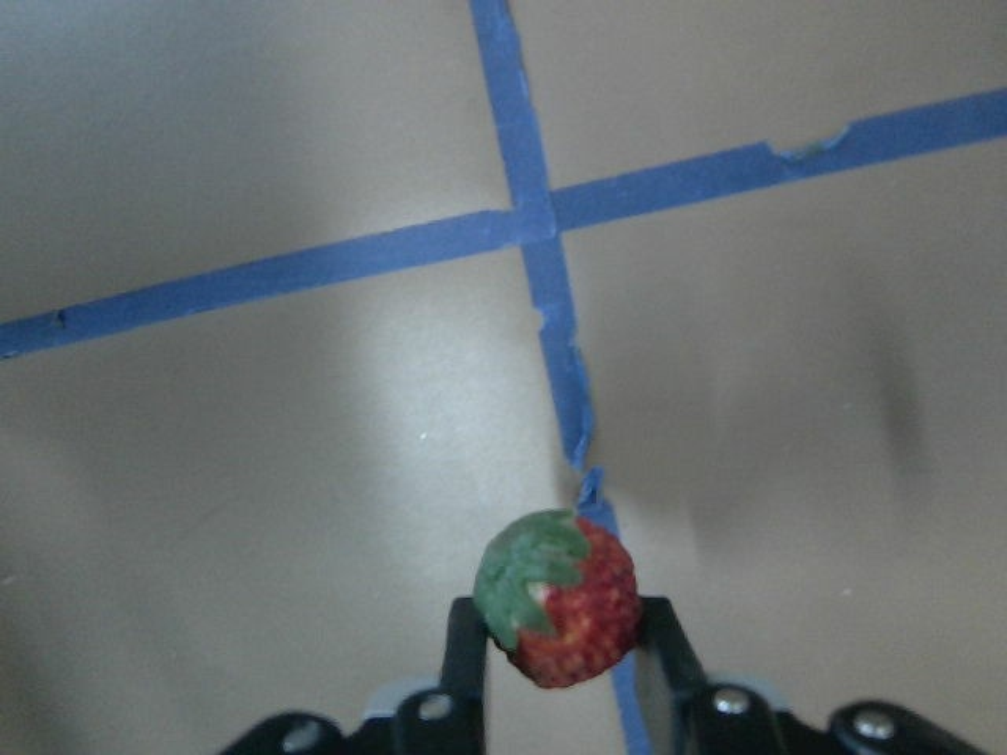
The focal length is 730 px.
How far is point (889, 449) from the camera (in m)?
0.17
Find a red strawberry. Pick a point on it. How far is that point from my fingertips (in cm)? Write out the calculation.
Where the fingertips would meet: at (560, 643), depth: about 16.0 cm
Red strawberry: at (557, 601), depth: about 13.2 cm
Forward = object depth - fingertip depth = 13.2 - 16.0 = -2.8 cm
Right of the fingertips: about -0.3 cm
Down from the fingertips: about -1.8 cm
Total distance = sqrt(forward^2 + right^2 + down^2) = sqrt((-2.8)^2 + (-0.3)^2 + (-1.8)^2) = 3.3 cm
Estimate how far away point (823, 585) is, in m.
0.18
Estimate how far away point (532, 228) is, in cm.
17.3
